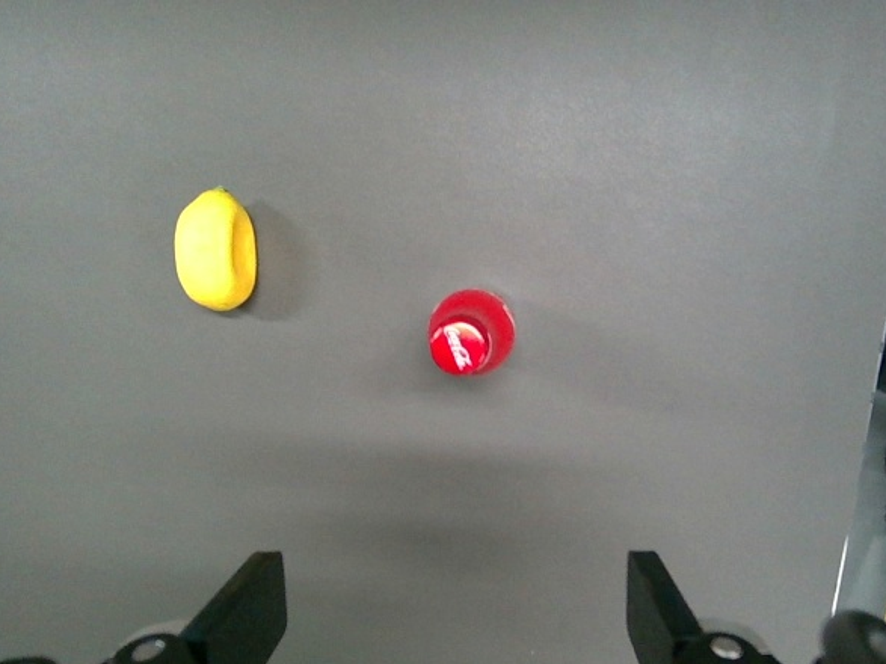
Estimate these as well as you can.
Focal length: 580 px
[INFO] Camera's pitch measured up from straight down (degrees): 8 deg
